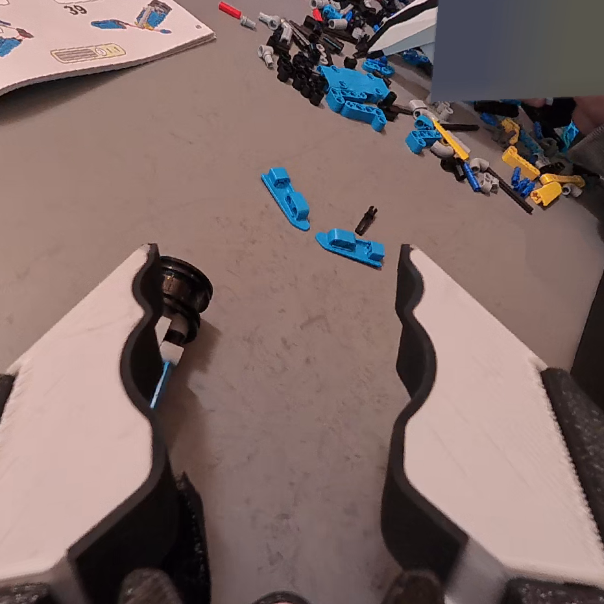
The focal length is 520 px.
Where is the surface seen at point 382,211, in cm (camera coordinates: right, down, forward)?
(4.8, -5.5, 31.8)

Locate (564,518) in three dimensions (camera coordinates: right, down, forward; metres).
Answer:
(0.033, 0.028, 0.068)

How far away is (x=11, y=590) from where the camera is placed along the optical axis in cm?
5.9

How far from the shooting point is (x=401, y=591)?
0.194ft

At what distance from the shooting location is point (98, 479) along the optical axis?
0.232 ft

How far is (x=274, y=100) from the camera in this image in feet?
1.087

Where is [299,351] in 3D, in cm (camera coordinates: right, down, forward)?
(-0.1, 2.2, 23.5)

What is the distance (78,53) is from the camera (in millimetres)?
262

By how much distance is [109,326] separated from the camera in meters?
0.100

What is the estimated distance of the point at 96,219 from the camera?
224mm

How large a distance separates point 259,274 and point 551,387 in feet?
0.572

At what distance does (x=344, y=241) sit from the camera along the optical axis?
27.6 cm

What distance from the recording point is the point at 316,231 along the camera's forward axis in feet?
0.926
